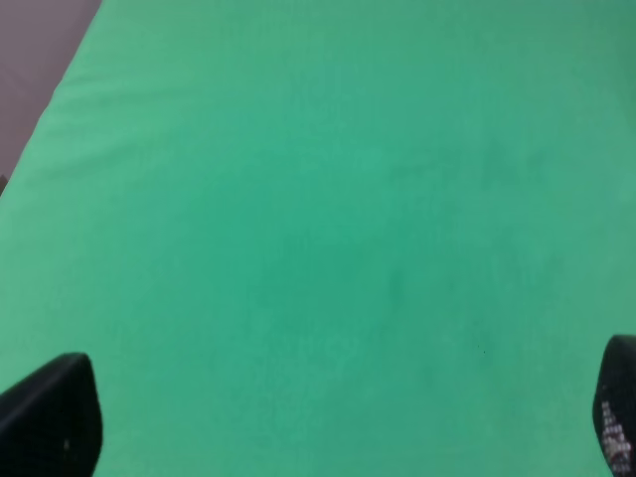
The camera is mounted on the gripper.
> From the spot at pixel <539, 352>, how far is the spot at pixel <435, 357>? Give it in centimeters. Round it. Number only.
6
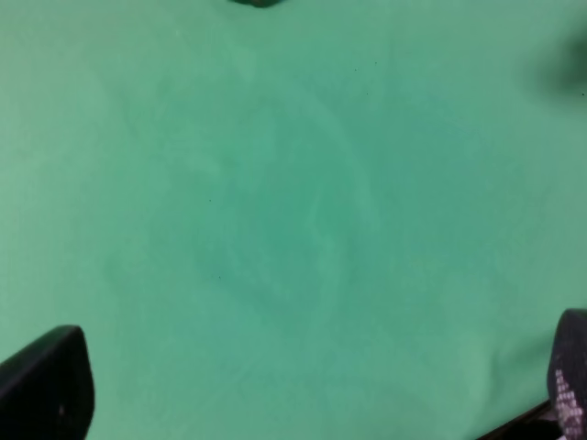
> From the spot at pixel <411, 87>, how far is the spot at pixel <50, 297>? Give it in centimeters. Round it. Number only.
30
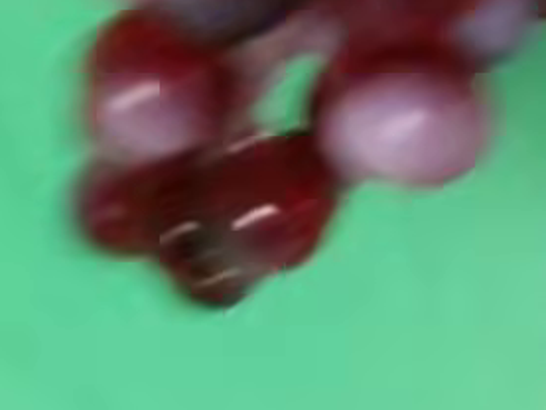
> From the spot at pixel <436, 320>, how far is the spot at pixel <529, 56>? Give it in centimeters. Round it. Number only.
9
